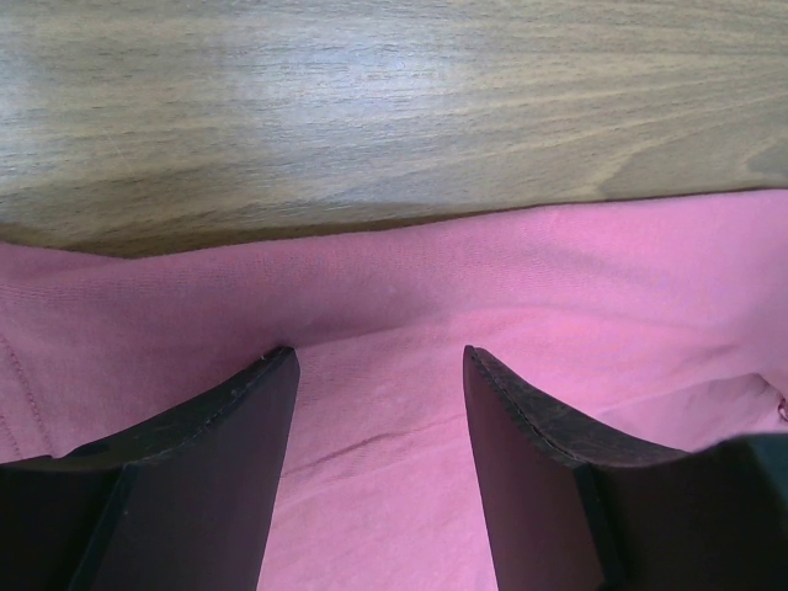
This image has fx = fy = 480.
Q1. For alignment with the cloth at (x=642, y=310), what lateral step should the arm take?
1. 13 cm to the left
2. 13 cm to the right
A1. 2

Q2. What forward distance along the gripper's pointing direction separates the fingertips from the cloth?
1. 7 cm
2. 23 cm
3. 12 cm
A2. 1

